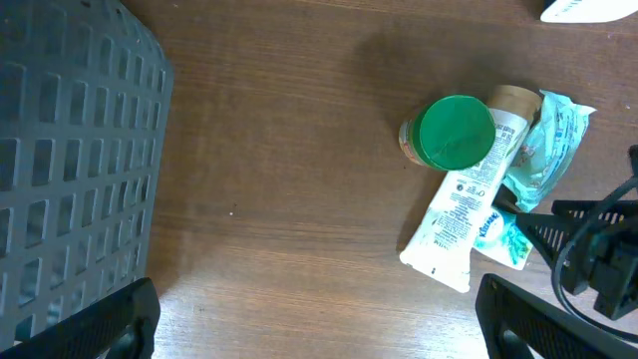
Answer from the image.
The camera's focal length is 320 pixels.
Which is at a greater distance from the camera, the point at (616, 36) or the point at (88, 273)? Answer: the point at (616, 36)
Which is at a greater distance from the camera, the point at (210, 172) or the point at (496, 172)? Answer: the point at (210, 172)
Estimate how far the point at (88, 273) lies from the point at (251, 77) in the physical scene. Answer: about 240 millimetres
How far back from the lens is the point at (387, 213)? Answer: about 370 millimetres
